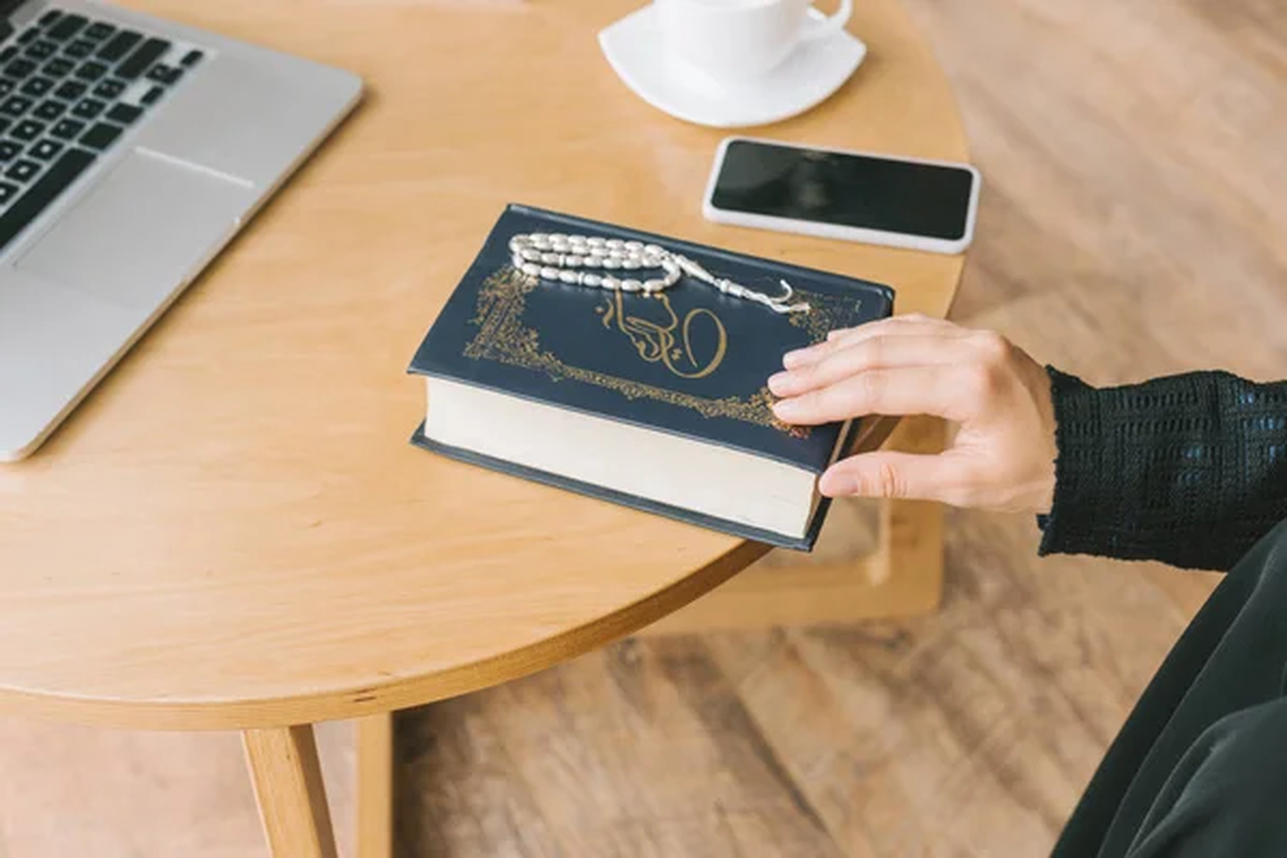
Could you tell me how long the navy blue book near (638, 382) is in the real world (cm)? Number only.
20.0
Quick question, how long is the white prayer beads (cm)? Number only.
14.5
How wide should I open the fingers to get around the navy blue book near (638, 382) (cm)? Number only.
12.3
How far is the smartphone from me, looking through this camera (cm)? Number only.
109.9
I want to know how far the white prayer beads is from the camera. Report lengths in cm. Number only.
100.0
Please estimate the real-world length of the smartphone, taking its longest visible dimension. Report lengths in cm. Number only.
14.2
